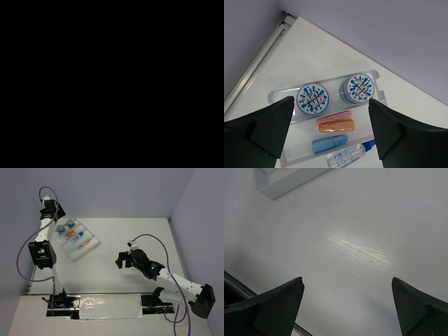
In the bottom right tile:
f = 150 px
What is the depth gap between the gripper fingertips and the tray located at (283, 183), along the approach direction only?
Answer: Still 11.6 in.
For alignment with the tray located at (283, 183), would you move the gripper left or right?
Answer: My answer: left.
